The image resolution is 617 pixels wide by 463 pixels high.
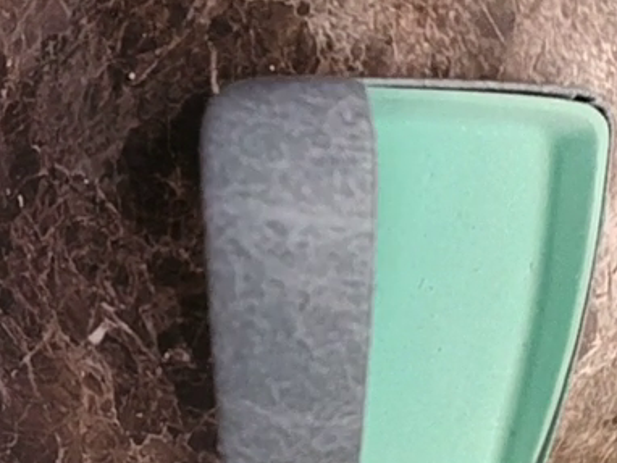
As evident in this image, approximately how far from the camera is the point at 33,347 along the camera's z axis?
159mm

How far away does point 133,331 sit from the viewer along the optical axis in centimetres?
15.3

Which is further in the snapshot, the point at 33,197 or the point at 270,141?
the point at 33,197

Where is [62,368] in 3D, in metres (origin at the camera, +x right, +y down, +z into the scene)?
(-0.077, 0.044, 0.160)

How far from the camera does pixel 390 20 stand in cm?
12.2

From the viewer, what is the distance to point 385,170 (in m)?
0.131

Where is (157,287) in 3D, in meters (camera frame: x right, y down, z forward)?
(-0.041, 0.016, 0.148)

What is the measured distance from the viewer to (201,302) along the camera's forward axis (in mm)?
148

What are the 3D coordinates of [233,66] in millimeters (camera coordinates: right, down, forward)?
(-17, -40, 129)

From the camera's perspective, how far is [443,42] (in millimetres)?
123

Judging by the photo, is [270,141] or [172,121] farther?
[172,121]

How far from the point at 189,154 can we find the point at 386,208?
0.051 metres

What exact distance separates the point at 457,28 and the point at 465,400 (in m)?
0.098

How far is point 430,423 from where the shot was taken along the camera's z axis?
15.1cm

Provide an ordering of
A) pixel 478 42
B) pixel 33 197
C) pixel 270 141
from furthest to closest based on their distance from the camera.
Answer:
1. pixel 33 197
2. pixel 478 42
3. pixel 270 141

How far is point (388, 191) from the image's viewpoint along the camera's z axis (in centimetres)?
13.3

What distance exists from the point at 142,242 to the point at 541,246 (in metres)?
0.104

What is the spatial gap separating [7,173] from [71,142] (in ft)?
0.080

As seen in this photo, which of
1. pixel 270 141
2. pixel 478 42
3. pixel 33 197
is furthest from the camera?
pixel 33 197

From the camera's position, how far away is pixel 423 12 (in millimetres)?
121

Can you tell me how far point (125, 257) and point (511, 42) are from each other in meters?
0.114

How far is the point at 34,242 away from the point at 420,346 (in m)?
0.113

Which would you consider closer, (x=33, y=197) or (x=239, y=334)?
(x=239, y=334)
